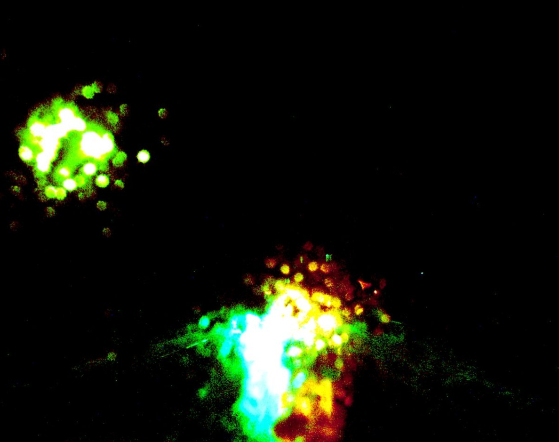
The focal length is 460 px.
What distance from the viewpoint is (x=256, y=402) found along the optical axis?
687 centimetres

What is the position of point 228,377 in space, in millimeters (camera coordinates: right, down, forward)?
(-1105, 3288, 9474)

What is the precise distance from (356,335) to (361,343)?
4126 millimetres

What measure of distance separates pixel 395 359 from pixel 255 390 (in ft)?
17.0

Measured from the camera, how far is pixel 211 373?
1018 cm

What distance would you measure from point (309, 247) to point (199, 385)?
65.8 meters

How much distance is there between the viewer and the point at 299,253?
74.0m

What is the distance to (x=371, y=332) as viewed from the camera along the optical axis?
2018 centimetres

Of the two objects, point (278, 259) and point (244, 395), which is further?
point (278, 259)

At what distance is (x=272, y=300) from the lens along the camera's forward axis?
60.9 metres

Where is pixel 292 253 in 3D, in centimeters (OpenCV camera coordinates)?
(217, 508, 7413)

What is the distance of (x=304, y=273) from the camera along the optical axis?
7330 centimetres

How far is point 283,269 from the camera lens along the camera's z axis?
74.3 meters

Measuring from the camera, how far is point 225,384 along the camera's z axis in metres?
8.74

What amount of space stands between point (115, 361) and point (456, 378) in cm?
1059

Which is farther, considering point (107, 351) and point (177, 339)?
point (177, 339)

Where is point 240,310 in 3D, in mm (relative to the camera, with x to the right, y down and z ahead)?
(-6333, 14222, 73102)

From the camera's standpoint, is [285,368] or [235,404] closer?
[235,404]

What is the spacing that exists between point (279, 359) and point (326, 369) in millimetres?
2414

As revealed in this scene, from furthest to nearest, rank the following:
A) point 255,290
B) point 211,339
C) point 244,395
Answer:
point 255,290 > point 211,339 > point 244,395

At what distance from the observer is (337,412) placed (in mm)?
6146

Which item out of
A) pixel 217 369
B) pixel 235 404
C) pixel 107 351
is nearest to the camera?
pixel 235 404

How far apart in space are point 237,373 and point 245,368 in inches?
29.1
